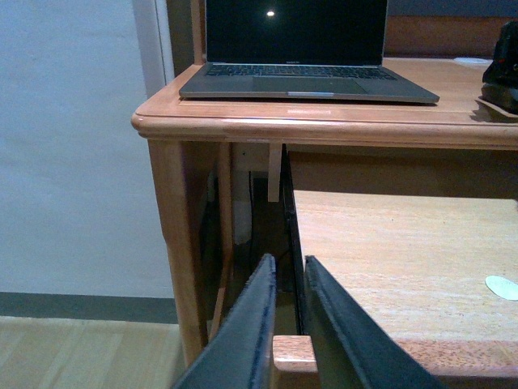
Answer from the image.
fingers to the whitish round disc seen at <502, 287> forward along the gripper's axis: 9.9 centimeters
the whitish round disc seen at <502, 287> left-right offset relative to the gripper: 17.6 centimeters to the right
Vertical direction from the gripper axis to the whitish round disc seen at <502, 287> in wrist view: down
